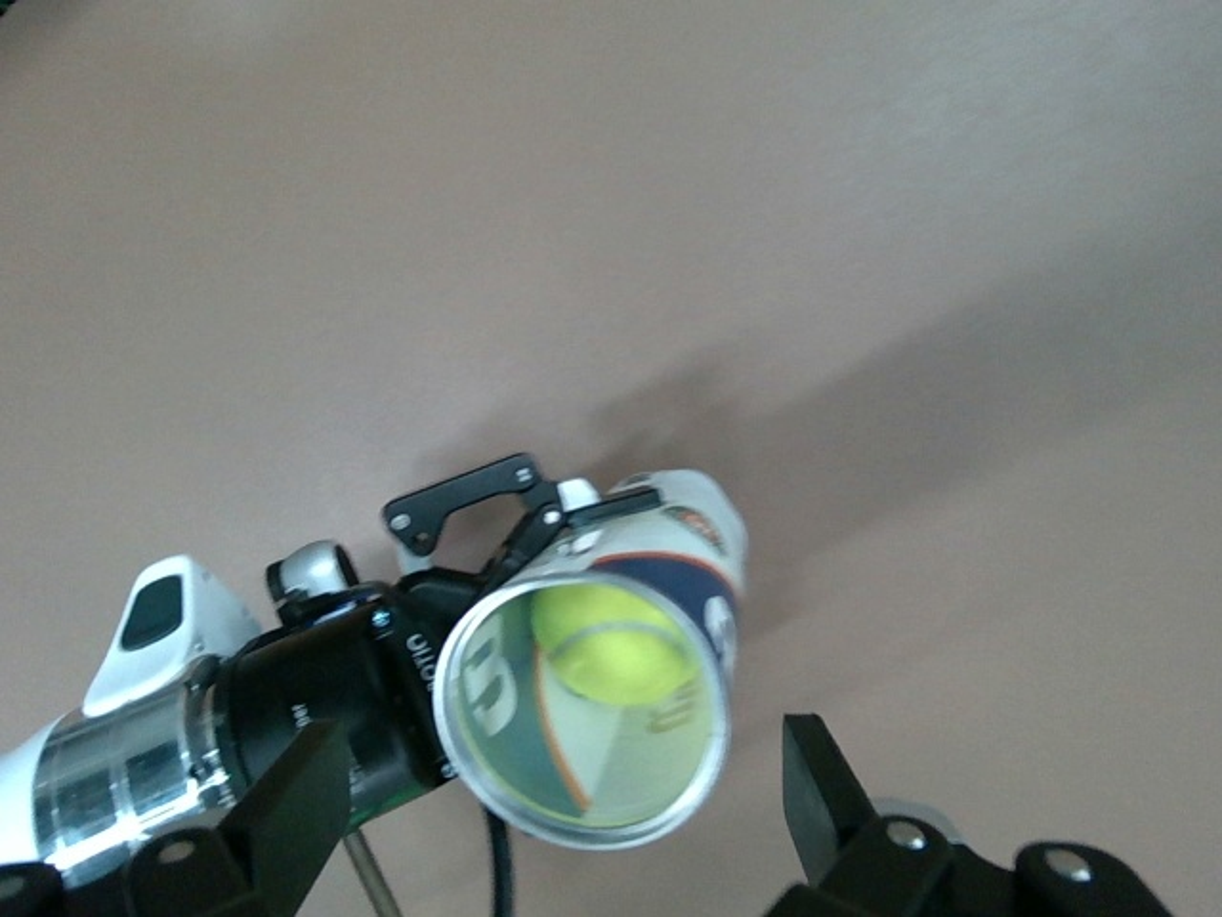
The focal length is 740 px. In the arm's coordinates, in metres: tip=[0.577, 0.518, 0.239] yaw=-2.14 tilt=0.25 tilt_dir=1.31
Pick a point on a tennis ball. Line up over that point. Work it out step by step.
Tennis ball: at (615, 644)
Spot straight below the gripper: (639, 597)
Gap right in the image ≈ -0.009 m
Gap up in the image ≈ -0.019 m
Image right, in the arm's axes = (cos(yaw), sin(yaw)) = (cos(-2.14), sin(-2.14)) = (-0.539, -0.842)
Image up, in the arm's axes = (-sin(yaw), cos(yaw)) = (0.842, -0.539)
Move = gap right × image right + gap up × image up = -0.009 × (-0.539, -0.842) + (-0.019) × (0.842, -0.539) = (-0.011, 0.018) m
Target = tip + move = (0.577, 0.518) + (-0.011, 0.018) = (0.566, 0.536) m
Distance to move = √((-0.011)² + 0.018²) = 0.021 m
Already lined up (within 0.02 m)? 0.021 ≥ 0.02, so no
